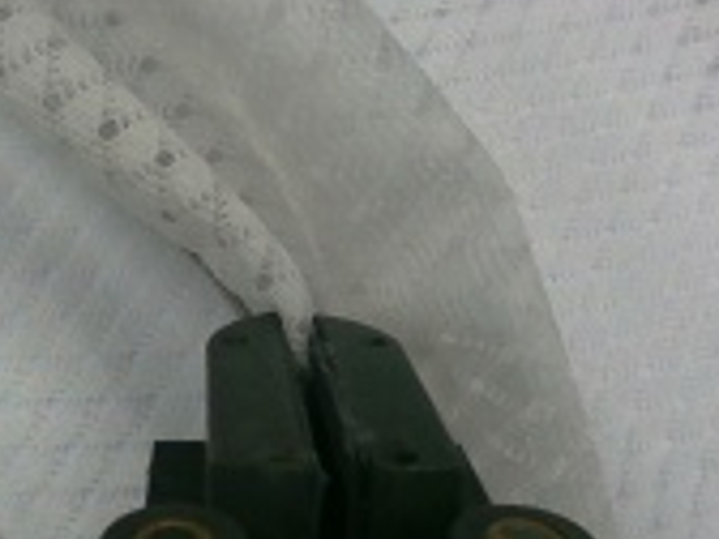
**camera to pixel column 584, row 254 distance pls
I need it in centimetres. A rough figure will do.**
From where the picture was taken, pixel column 584, row 254 is about 16 centimetres away.

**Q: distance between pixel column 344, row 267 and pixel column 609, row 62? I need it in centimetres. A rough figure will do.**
The vector from pixel column 344, row 267 to pixel column 609, row 62 has a length of 7 centimetres.

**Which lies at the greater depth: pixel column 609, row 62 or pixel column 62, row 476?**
Between pixel column 609, row 62 and pixel column 62, row 476, the greater distance from the camera belongs to pixel column 609, row 62.

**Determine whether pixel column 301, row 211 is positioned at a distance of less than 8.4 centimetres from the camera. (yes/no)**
No

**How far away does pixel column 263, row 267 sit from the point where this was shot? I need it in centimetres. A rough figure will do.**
Looking through the camera, pixel column 263, row 267 is about 12 centimetres away.

